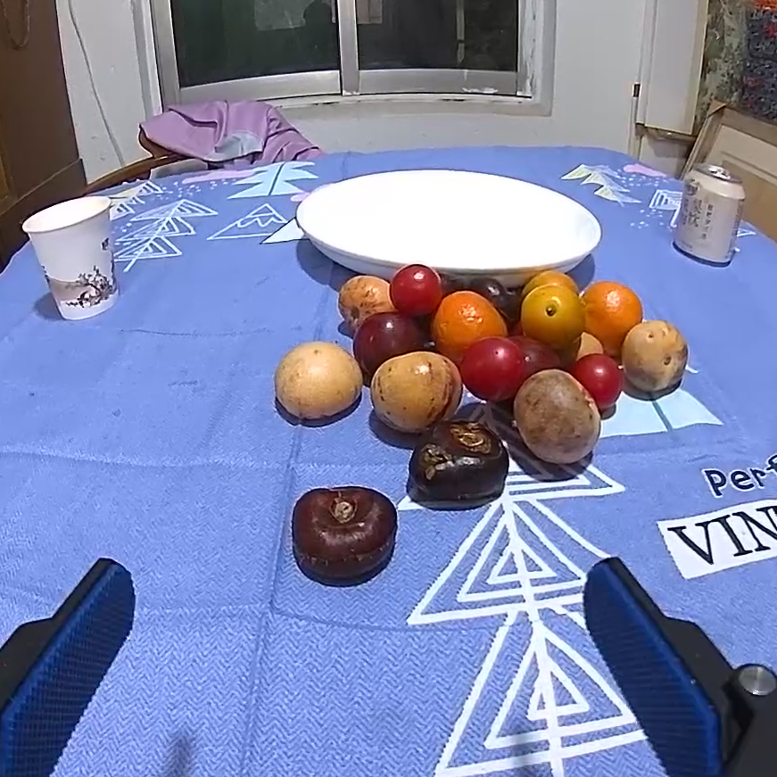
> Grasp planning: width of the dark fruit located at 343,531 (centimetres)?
4 cm
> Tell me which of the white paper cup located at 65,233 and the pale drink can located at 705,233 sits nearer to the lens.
The white paper cup
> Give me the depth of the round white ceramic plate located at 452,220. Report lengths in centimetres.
50 cm
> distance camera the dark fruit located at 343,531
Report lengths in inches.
8 in
